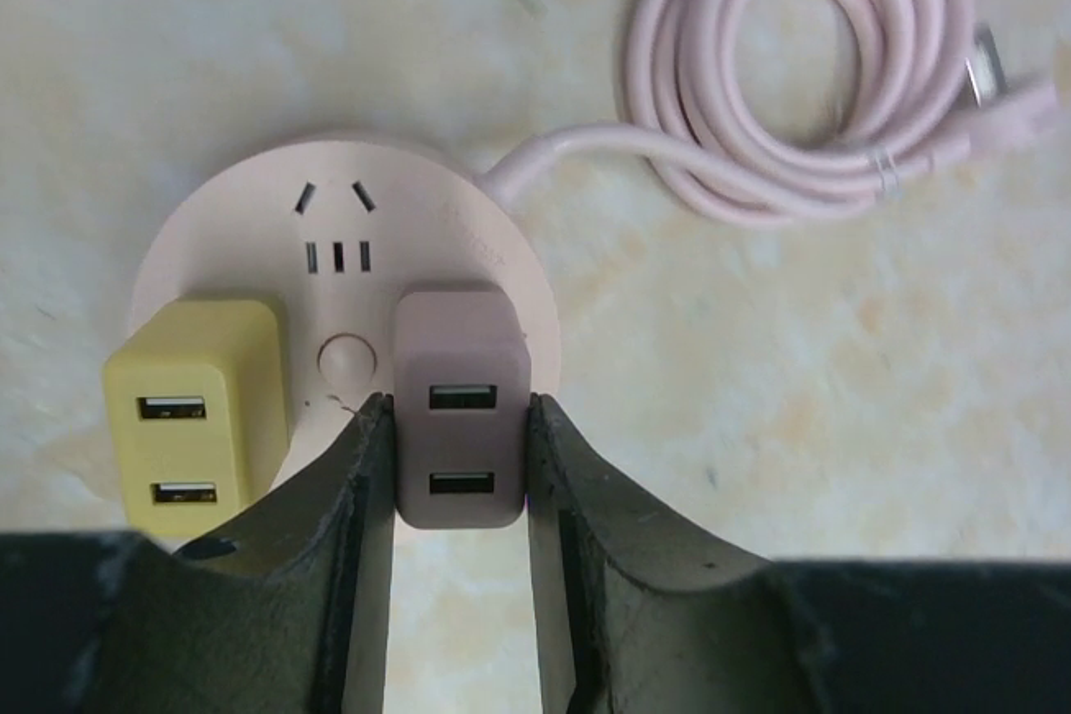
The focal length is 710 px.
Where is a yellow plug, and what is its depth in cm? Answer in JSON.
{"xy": [194, 373], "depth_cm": 12.8}
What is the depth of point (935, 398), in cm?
27.7
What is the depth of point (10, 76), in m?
0.177
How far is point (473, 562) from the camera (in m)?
0.242
